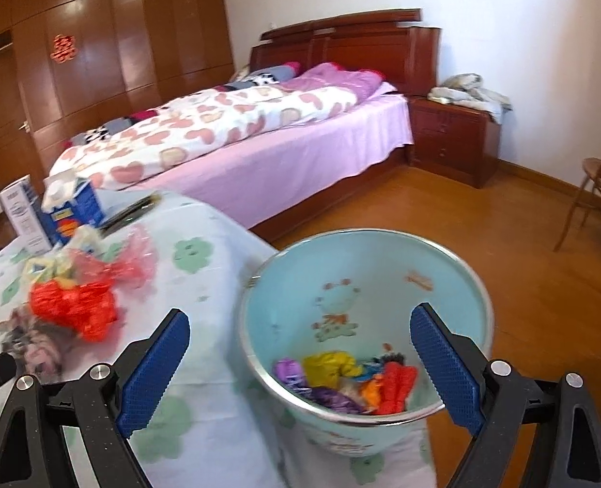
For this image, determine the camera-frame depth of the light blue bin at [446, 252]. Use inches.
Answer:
11.1 in
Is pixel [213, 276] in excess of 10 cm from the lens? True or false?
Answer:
True
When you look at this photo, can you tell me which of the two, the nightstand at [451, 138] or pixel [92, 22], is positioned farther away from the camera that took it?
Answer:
Pixel [92, 22]
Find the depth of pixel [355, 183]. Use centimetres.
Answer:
160.4 cm
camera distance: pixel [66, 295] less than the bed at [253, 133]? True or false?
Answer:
True
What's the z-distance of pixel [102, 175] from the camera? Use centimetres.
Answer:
87.0 cm
